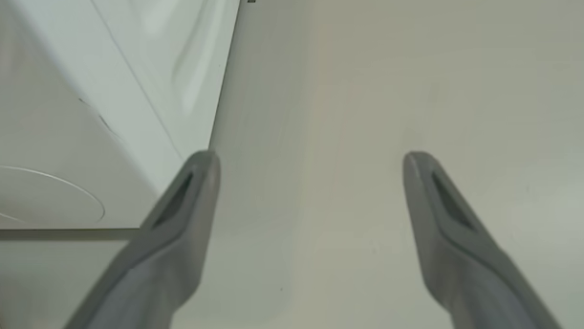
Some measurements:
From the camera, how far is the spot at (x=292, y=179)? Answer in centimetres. 45.2 centimetres.
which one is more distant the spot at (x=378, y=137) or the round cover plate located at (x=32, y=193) The spot at (x=378, y=137).
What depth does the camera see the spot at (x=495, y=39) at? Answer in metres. 0.523 metres.
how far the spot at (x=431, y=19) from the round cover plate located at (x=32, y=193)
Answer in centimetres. 46.0 centimetres.
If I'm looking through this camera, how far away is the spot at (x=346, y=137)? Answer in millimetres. 473 millimetres.
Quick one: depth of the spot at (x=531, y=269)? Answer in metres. 0.376 metres.
